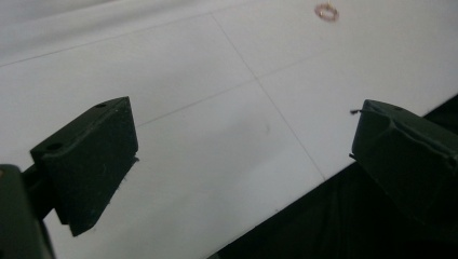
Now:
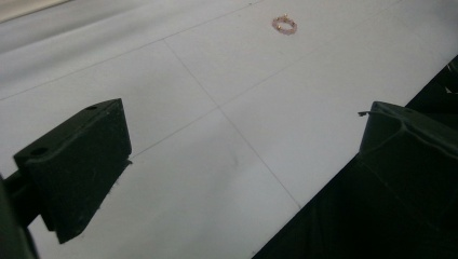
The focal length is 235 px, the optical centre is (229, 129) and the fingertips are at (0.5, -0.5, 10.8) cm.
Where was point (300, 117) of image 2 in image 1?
[334, 98]
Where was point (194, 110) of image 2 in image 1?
[233, 79]
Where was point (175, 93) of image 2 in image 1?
[216, 61]
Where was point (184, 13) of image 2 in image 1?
out of view
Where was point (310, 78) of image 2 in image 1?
[347, 64]
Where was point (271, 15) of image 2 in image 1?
[315, 2]
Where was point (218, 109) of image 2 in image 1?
[256, 81]
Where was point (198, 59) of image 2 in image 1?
[241, 34]
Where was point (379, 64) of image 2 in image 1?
[420, 59]
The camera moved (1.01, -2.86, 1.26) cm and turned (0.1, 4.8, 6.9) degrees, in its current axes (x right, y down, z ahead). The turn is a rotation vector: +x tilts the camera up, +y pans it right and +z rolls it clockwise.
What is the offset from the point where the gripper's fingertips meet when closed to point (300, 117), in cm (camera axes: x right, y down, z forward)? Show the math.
Same point in image 1: (334, 98)
Lens distortion: small
Without the rotation = (334, 98) rotated by (-0.1, -4.8, -6.9) degrees = (307, 89)
Disparity in y = 89 - 117 = -28 px
Pixels from centre = 89 - 129 = -40 px
Depth = (focal length * move down - pixels from centre * move ahead) / disparity = (235 * (-2.86) - (-40) * 1.26) / (-28) = (-672.1 - (-50.4)) / (-28) = -621.7 / (-28) = 22.2 cm
Right of the camera = (x - centre x) * depth / focal length = (300 - 229) * 22.2 / 235 = 6.7 cm
Down from the camera = (y - centre y) * depth / focal length = (117 - 129) * 22.2 / 235 = -1.1 cm
From the fingertips = (right, down, depth) - fingertips = (6.7, -1.1, 22.2) - (0.5, -0.5, 10.8) = (6.2, -0.6, 11.4) cm
If I closed now, would that point be between the fingertips? no
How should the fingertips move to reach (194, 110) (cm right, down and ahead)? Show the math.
Same point in image 1: (233, 79)
Lens distortion: small
Without the rotation = (233, 79) rotated by (-0.1, -4.8, -6.9) degrees = (207, 80)
Disparity in y = 80 - 110 = -30 px
Pixels from centre = 80 - 129 = -49 px
Depth = (focal length * move down - pixels from centre * move ahead) / disparity = (235 * (-2.86) - (-49) * 1.26) / (-30) = (-672.1 - (-61.74)) / (-30) = -610.36 / (-30) = 20.3 cm
Right of the camera = (x - centre x) * depth / focal length = (194 - 229) * 20.3 / 235 = -3.0 cm
Down from the camera = (y - centre y) * depth / focal length = (110 - 129) * 20.3 / 235 = -1.6 cm
From the fingertips = (right, down, depth) - fingertips = (-3.0, -1.6, 20.3) - (0.5, -0.5, 10.8) = (-3.5, -1.1, 9.5) cm
If I closed now, would that point be between the fingertips? no
